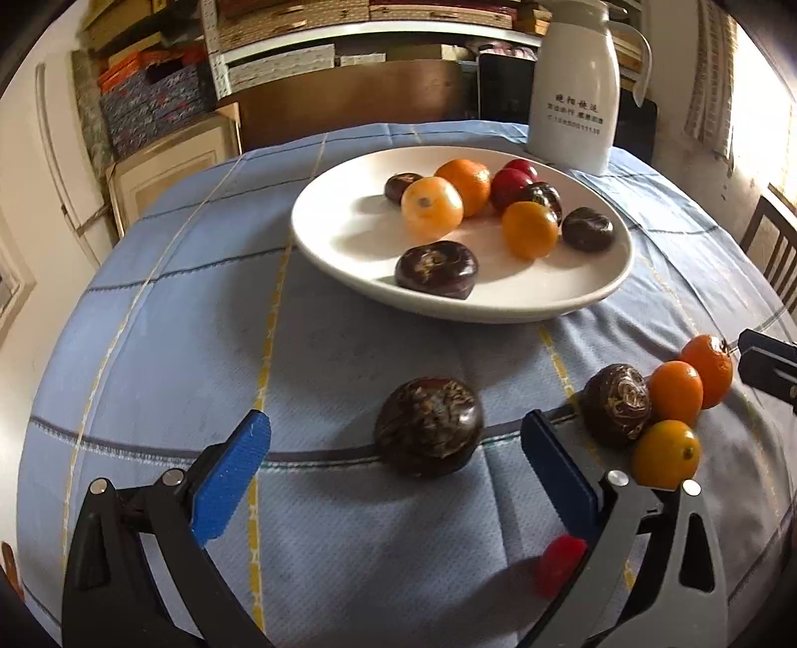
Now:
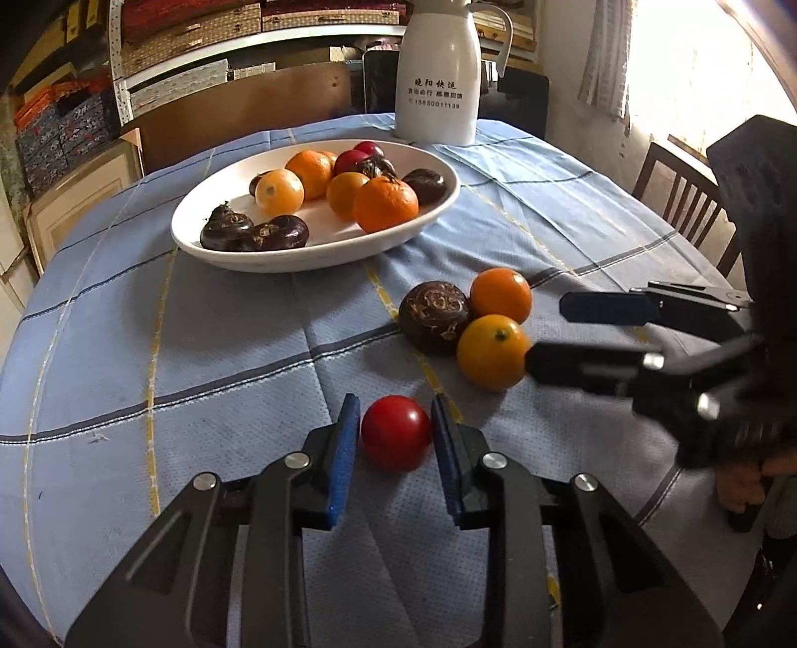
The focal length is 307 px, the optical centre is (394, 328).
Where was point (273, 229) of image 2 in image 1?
[438, 259]
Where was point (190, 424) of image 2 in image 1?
[314, 499]
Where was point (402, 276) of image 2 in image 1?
[577, 344]
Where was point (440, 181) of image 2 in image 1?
[609, 228]
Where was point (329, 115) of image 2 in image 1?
[443, 115]
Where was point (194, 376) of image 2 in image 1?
[320, 434]
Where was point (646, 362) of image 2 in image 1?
moved
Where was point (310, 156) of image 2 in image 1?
[468, 168]
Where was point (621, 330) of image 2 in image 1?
[743, 427]
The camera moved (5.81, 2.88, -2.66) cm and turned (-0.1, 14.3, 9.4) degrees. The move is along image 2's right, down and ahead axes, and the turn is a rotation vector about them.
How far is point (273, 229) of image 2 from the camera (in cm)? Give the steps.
In image 1: (438, 259)
Lens distortion: too large to triangulate
Depth by eye ≈ 18.5 cm
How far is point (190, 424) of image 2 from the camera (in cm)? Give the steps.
In image 1: (314, 499)
Lens distortion: too large to triangulate
Depth by eye ≈ 12.8 cm
